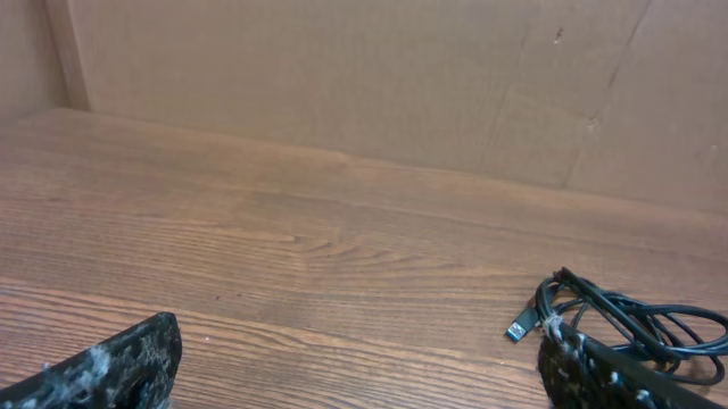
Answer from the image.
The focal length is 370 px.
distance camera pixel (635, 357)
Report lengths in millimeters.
303 millimeters
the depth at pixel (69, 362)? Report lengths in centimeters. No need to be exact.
7 centimeters
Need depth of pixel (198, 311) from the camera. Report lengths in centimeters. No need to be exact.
30 centimeters
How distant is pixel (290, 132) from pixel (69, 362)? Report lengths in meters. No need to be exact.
0.57 meters
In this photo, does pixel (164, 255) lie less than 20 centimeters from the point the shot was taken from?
No
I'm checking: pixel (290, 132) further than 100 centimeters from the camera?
No
